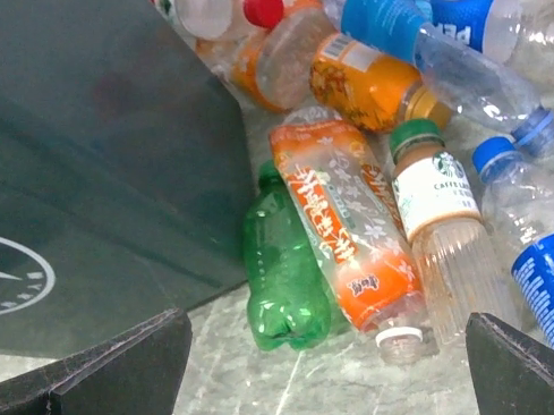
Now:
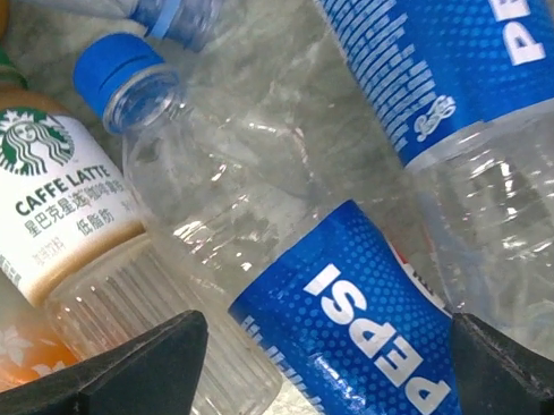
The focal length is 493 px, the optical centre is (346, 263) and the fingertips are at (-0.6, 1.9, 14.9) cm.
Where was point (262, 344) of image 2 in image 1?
[530, 277]
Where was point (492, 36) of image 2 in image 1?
out of view
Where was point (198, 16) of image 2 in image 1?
[544, 140]
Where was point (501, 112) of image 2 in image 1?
out of view
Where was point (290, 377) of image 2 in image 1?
[543, 295]
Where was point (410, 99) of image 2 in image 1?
out of view
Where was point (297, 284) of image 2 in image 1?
out of view
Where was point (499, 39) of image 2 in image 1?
out of view
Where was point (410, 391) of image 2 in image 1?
out of view
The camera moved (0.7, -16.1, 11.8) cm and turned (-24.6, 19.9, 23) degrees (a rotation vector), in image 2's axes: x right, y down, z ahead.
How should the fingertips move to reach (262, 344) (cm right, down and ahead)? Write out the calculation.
Match in image 1: (530, 277)
Lens distortion: small
Corrected for the turn = (530, 277) rotated by (24.6, -19.9, -23) degrees = (308, 20)
Parallax in y = 20 - 344 = -324 px
Pixels from centre = 20 - 263 = -243 px
Depth = (focal length * move down - pixels from centre * move ahead) / parallax = (493 * (-16.1) - (-243) * 11.8) / (-324) = (-7937.3 - (-2867.4)) / (-324) = -5069.9 / (-324) = 15.6 cm
Right of the camera = (x - centre x) * depth / focal length = (262 - 346) * 15.6 / 493 = -2.7 cm
Down from the camera = (y - centre y) * depth / focal length = (344 - 263) * 15.6 / 493 = 2.6 cm
From the fingertips = (right, down, depth) - fingertips = (-2.7, 2.6, 15.6) - (-0.6, 1.9, 14.9) = (-2.1, 0.7, 0.7) cm
Is that point where the fingertips would close? maybe
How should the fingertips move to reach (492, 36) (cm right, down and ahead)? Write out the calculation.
Match in image 1: out of view, so can't triangulate
Depth ~ 13.1 cm
Right of the camera = (x - centre x) * depth / focal length = (492 - 346) * 13.1 / 493 = 3.9 cm
Down from the camera = (y - centre y) * depth / focal length = (36 - 263) * 13.1 / 493 = -6.0 cm
From the fingertips = (right, down, depth) - fingertips = (3.9, -6.0, 13.1) - (-0.6, 1.9, 14.9) = (4.5, -7.9, -1.8) cm
Is that point where the fingertips would close? no
